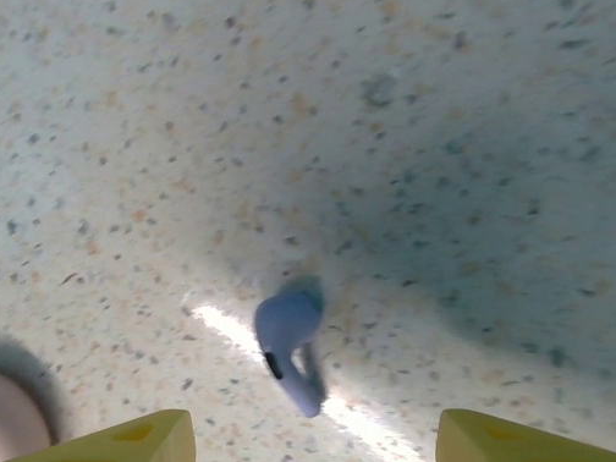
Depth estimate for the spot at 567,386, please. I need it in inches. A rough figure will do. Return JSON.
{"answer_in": 4}
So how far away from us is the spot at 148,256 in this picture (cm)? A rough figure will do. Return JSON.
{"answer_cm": 13}
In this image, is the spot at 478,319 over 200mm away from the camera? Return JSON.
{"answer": false}
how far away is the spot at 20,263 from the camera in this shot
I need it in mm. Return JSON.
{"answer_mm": 147}
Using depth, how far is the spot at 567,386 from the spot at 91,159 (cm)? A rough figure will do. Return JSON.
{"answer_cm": 13}
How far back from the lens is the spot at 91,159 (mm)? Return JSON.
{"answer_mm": 134}
